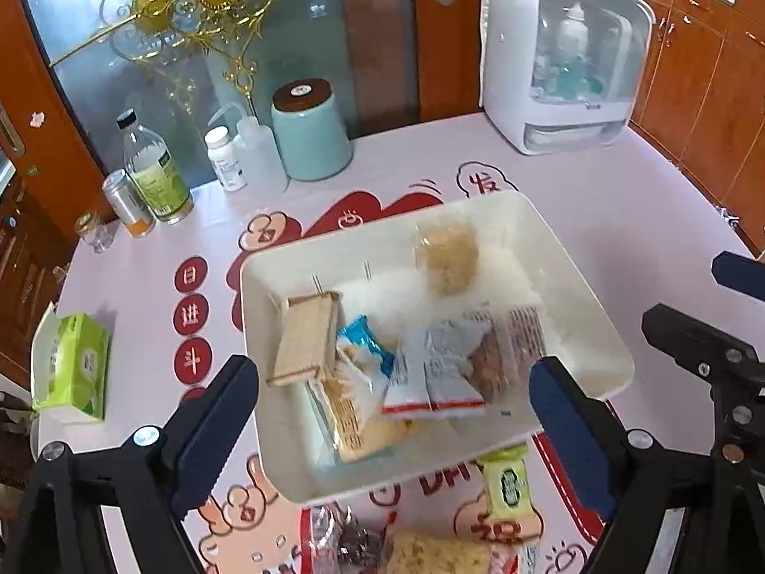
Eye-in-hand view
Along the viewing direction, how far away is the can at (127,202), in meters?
0.472 m.
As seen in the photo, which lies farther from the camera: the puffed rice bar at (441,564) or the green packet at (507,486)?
The green packet.
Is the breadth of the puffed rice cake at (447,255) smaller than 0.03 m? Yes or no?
No.
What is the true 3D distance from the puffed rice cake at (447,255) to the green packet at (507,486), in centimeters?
23.7 cm.
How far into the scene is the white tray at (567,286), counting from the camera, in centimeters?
33.8 cm.
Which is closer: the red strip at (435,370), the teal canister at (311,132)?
The red strip.
